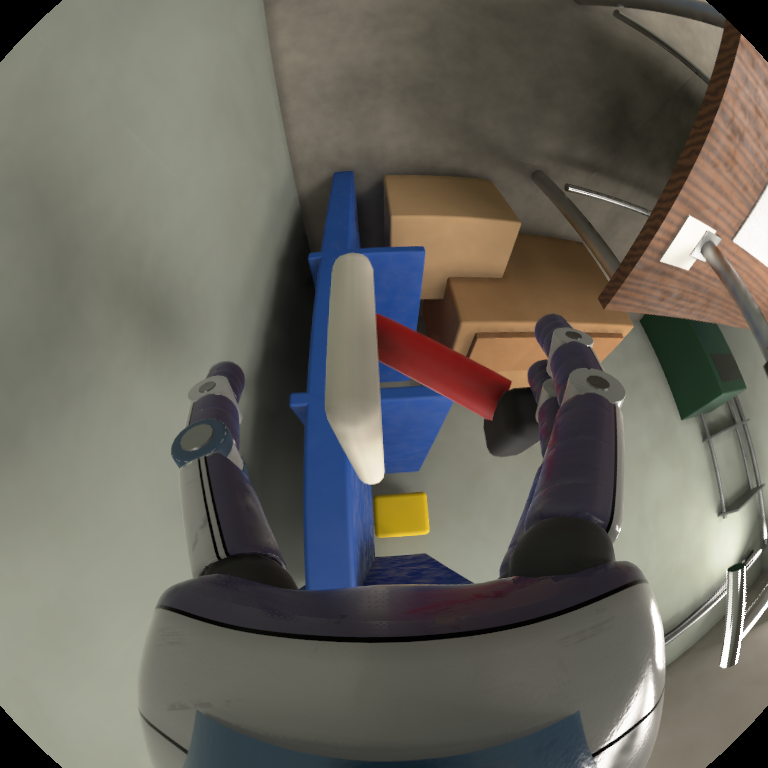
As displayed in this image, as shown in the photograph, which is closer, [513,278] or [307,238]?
[513,278]

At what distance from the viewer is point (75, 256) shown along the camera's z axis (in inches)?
6.51

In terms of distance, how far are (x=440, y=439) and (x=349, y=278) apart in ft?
4.638

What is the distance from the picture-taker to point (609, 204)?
1.014 m

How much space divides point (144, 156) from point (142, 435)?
0.368 meters

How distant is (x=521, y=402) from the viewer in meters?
0.133

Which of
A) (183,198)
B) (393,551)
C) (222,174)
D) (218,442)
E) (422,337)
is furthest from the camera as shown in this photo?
(393,551)

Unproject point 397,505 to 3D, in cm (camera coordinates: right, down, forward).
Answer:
(5.4, 48.5, 113.9)

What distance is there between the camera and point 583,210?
1.079 metres

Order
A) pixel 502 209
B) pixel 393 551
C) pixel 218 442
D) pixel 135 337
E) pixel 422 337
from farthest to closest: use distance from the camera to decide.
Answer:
1. pixel 393 551
2. pixel 502 209
3. pixel 135 337
4. pixel 422 337
5. pixel 218 442

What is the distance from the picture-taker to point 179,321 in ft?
1.225

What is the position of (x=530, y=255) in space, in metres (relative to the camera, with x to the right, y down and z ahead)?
(0.657, -0.576, 1.160)

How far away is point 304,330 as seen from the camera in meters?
1.196

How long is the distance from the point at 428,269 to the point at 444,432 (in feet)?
2.630

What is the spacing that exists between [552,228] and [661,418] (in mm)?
1501

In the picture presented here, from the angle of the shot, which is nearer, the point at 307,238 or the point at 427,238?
the point at 427,238

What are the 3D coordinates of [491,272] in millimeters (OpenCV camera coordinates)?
(413, -428, 1057)

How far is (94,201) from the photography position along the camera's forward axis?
0.170 m

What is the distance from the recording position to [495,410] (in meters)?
0.147

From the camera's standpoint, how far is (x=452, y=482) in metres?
1.358

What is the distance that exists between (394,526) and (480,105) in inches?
64.32

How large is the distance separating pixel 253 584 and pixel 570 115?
4.767 feet

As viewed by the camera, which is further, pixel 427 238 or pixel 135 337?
pixel 427 238
